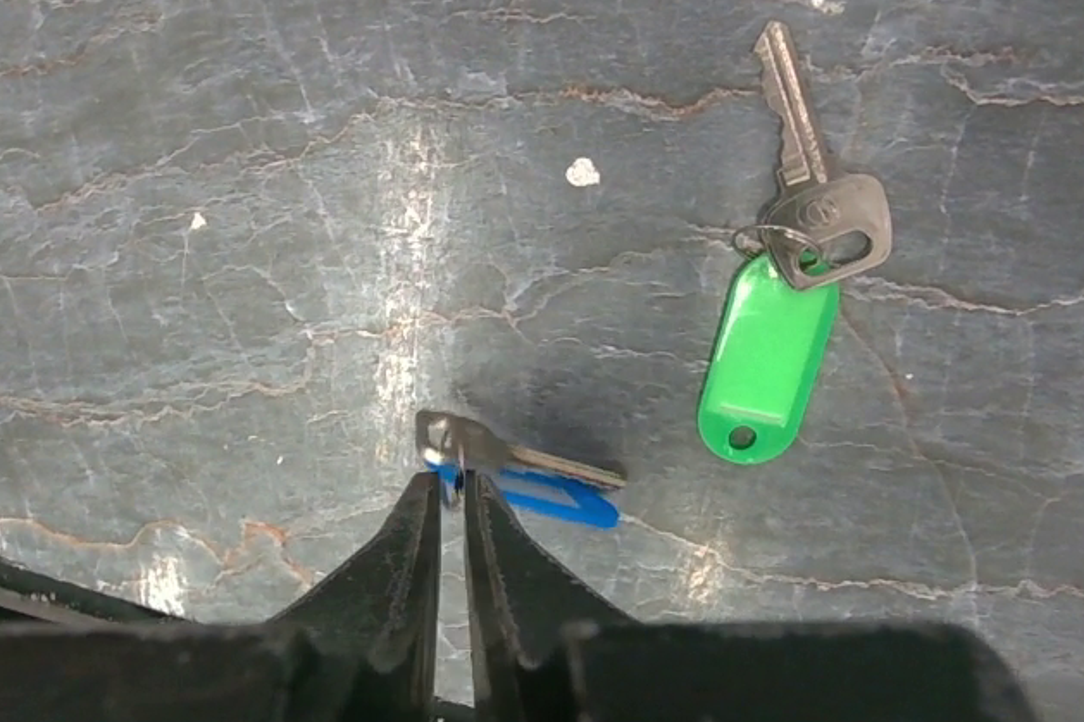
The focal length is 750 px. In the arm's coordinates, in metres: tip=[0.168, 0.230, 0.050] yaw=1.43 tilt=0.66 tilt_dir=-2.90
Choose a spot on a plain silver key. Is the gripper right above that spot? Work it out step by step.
Plain silver key: pixel (457, 441)
Spot straight below the gripper: (496, 434)
Offset right in the picture ≈ -0.009 m
Offset up in the picture ≈ -0.002 m
Picture right, in the arm's axes = (cos(yaw), sin(yaw)) = (cos(1.43), sin(1.43)) = (0.140, 0.990)
Picture up, in the arm's axes = (-sin(yaw), cos(yaw)) = (-0.990, 0.140)
Move = offset right · picture right + offset up · picture up = -0.009 · (0.140, 0.990) + (-0.002) · (-0.990, 0.140) = (0.001, -0.009) m
New position = tip + move = (0.168, 0.230) + (0.001, -0.009) = (0.169, 0.221) m
Distance to move = √(0.001² + (-0.009)²) = 0.009 m
Lined up (within 0.02 m)? 0.009 < 0.02, so yes
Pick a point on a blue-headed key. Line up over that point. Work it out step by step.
Blue-headed key: pixel (548, 485)
Spot straight below the gripper: (496, 434)
Offset right in the picture ≈ 0.014 m
Offset up in the picture ≈ -0.012 m
Picture right, in the arm's axes = (cos(yaw), sin(yaw)) = (cos(1.43), sin(1.43)) = (0.140, 0.990)
Picture up, in the arm's axes = (-sin(yaw), cos(yaw)) = (-0.990, 0.140)
Move = offset right · picture right + offset up · picture up = 0.014 · (0.140, 0.990) + (-0.012) · (-0.990, 0.140) = (0.014, 0.012) m
New position = tip + move = (0.168, 0.230) + (0.014, 0.012) = (0.182, 0.242) m
Distance to move = √(0.014² + 0.012²) = 0.018 m
Lined up before moving (within 0.02 m)? 0.018 < 0.02, so yes
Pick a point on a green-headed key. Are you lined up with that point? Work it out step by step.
Green-headed key: pixel (778, 321)
Spot straight below the gripper: (496, 434)
Offset right in the picture ≈ 0.062 m
Offset up in the picture ≈ 0.031 m
Picture right, in the arm's axes = (cos(yaw), sin(yaw)) = (cos(1.43), sin(1.43)) = (0.140, 0.990)
Picture up, in the arm's axes = (-sin(yaw), cos(yaw)) = (-0.990, 0.140)
Move = offset right · picture right + offset up · picture up = 0.062 · (0.140, 0.990) + 0.031 · (-0.990, 0.140) = (-0.022, 0.066) m
New position = tip + move = (0.168, 0.230) + (-0.022, 0.066) = (0.146, 0.296) m
Distance to move = √((-0.022)² + 0.066²) = 0.070 m
Lined up (within 0.02 m)? 0.070 ≥ 0.02, so no
